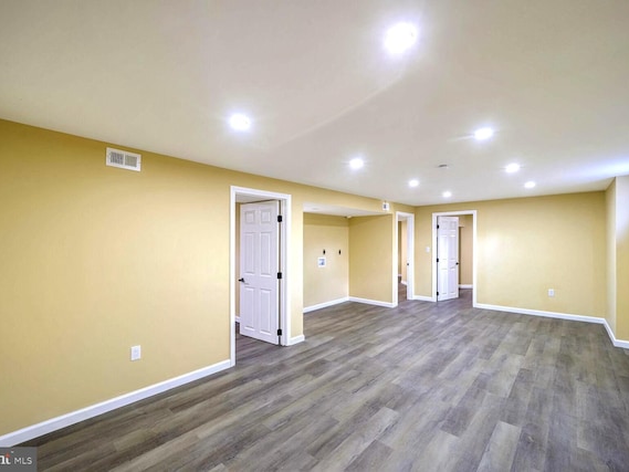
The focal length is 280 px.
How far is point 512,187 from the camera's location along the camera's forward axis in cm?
493

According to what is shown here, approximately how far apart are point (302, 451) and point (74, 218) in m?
2.71

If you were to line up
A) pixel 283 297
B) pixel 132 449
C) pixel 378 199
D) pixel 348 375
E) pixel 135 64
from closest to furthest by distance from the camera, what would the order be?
1. pixel 135 64
2. pixel 132 449
3. pixel 348 375
4. pixel 283 297
5. pixel 378 199

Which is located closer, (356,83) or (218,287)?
(356,83)

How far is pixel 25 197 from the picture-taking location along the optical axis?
2264mm

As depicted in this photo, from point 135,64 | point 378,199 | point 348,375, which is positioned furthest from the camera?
point 378,199

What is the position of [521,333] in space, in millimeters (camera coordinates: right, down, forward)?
(3544, 1666, 4859)

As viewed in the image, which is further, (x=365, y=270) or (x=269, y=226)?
(x=365, y=270)

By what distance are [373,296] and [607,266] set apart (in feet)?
14.4

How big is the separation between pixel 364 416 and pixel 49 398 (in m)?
2.68

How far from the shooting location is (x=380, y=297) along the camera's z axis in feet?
22.7

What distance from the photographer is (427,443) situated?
2.23m

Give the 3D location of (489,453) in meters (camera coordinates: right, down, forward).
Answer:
(1.31, 1.63, 2.12)

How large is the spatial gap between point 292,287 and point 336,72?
3317 mm

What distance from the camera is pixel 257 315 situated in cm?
466

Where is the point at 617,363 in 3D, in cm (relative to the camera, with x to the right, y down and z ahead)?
(390, 164, 365)

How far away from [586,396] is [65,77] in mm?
5093

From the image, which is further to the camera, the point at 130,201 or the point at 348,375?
the point at 348,375

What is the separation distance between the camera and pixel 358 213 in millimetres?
6669

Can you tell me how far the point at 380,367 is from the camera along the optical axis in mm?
3581

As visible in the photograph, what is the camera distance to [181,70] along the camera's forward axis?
5.07 ft

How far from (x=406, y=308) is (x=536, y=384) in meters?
3.43

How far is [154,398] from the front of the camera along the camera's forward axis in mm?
2885
